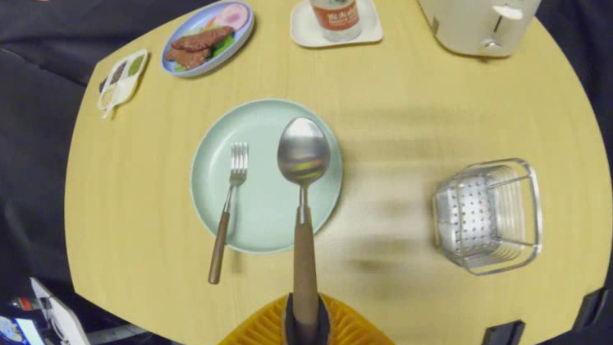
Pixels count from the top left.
Is the round pale green plate at (262, 208) or is the blue-rimmed dish at (208, 38) the farther one from the camera? Format: JSON
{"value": "blue-rimmed dish"}
Okay, the matching brown wooden handle at (227, 208) versus the light wooden table at (147, 224): which one's closer to the camera? Format: JSON
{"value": "matching brown wooden handle"}
From this vantage point, how far off is the white square coaster at (370, 30), in cm? Format: JSON
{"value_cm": 34.2}
What's the distance to the small white compartment tray at (122, 80) from the camera position, in cm? Format: JSON
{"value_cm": 47.0}
whether point (155, 71) is farther from the viewer than point (365, 28)
Format: JSON
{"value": true}
